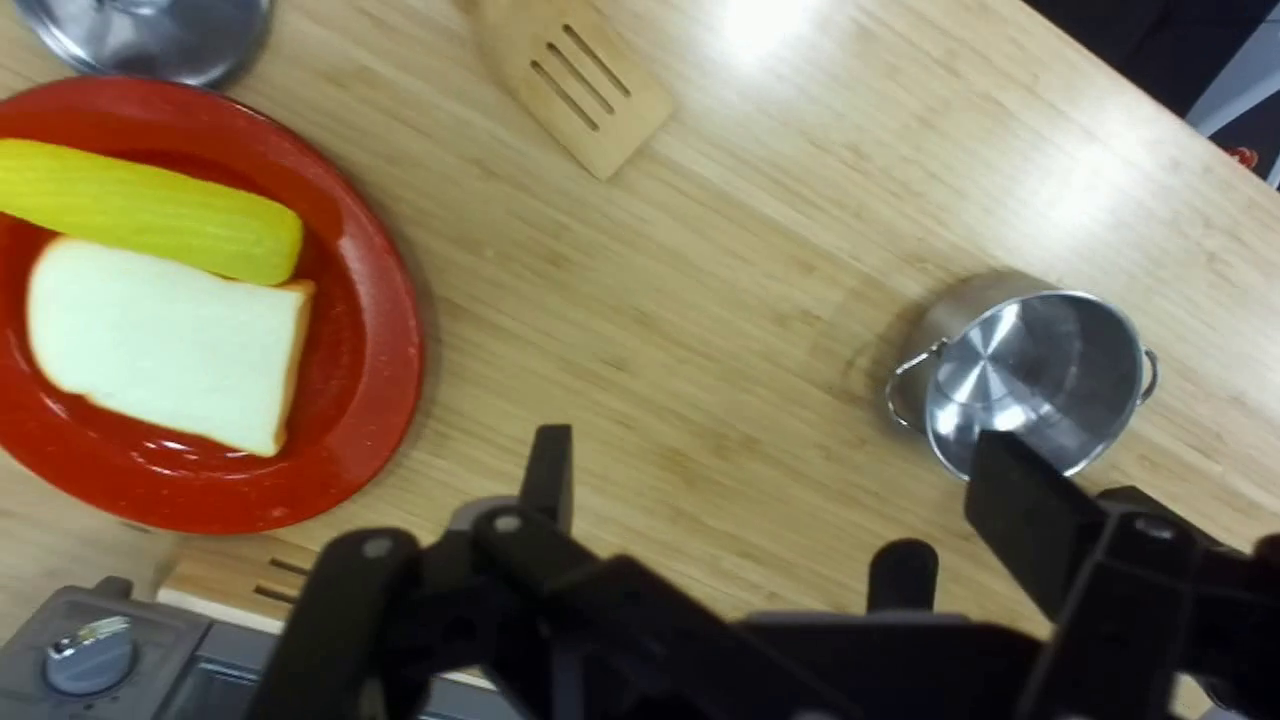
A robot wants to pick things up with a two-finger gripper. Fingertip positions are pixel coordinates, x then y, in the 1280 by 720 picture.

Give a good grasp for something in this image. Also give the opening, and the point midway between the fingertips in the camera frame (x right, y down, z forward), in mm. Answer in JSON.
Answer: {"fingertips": [[936, 277], [960, 347]], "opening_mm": 49, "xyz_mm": [175, -29, 418]}

